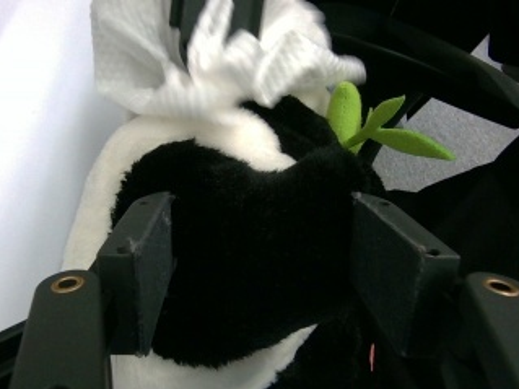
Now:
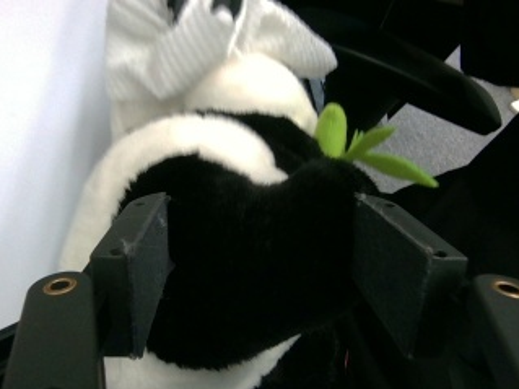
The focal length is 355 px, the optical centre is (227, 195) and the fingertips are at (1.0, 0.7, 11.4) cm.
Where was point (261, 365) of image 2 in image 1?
[272, 360]
